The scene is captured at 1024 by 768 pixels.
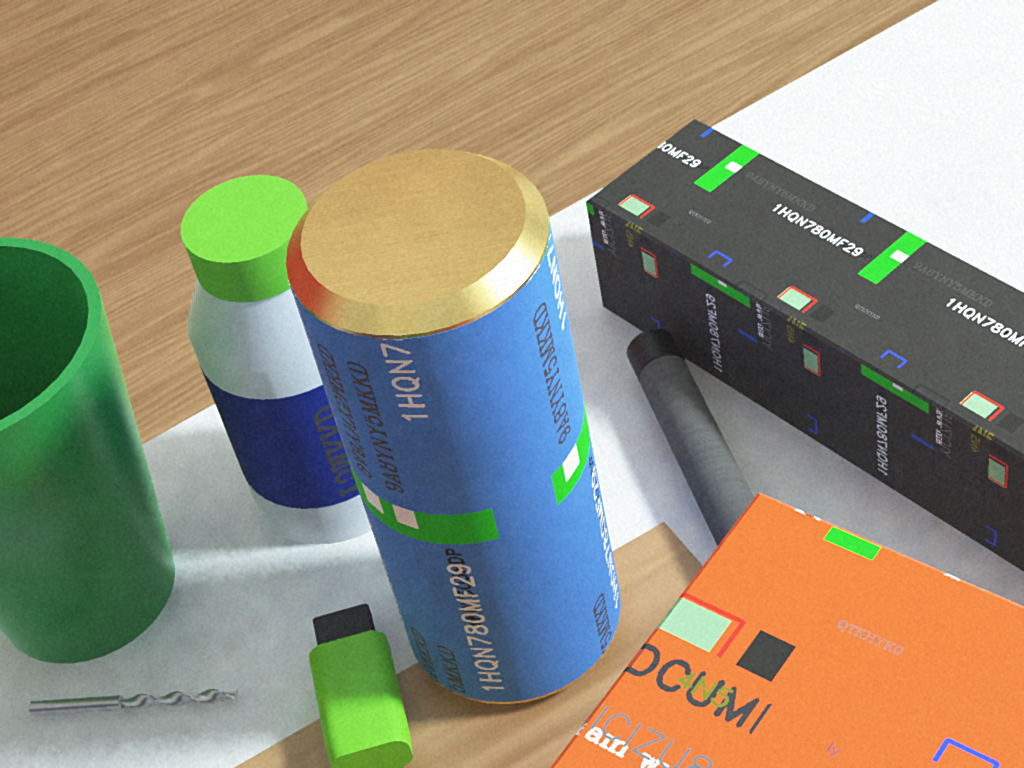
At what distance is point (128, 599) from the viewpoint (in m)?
0.473

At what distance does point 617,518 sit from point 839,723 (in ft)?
0.818

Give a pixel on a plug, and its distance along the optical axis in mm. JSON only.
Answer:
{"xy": [358, 692], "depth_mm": 446}

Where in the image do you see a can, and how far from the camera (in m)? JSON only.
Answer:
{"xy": [462, 416], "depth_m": 0.373}

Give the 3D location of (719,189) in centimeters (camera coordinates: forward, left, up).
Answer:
(50.3, -5.5, 5.2)

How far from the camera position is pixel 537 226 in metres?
0.368

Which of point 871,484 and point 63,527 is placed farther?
point 871,484

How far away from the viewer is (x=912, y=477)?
46.8 centimetres

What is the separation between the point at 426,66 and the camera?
6.225 ft

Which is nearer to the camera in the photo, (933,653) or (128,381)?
(933,653)

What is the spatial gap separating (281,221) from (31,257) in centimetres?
6.2

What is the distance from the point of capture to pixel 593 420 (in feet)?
1.676

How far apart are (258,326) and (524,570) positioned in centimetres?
8.8

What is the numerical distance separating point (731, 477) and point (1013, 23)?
21.3 cm

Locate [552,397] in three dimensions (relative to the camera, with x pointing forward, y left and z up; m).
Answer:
(0.386, -0.008, -0.003)

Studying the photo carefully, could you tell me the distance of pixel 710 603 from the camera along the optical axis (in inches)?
9.97

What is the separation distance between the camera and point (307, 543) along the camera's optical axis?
49.7cm

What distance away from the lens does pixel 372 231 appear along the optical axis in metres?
0.371

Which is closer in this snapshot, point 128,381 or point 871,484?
point 871,484
